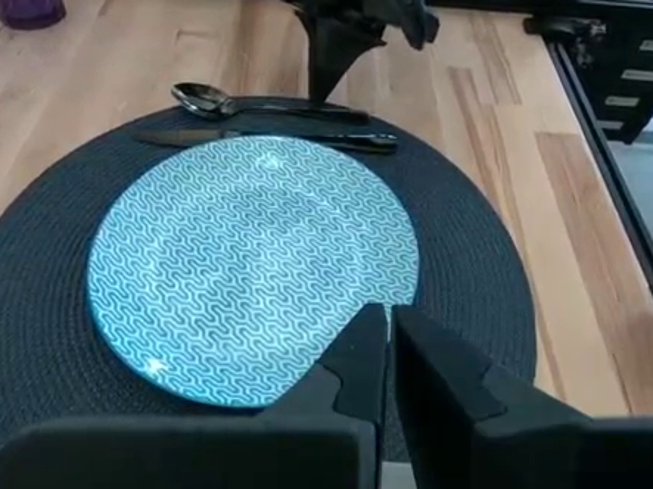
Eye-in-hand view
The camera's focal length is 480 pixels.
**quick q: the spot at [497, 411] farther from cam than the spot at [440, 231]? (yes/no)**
no

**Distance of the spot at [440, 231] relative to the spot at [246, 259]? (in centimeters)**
approximately 14.7 cm

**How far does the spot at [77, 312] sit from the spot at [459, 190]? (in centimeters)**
approximately 29.4 cm

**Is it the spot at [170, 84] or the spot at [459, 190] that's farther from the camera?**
the spot at [170, 84]

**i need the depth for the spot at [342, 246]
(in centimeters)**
approximately 32.8 cm

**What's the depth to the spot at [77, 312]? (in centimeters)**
approximately 30.9 cm

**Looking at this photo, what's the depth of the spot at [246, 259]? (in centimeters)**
approximately 32.3 cm

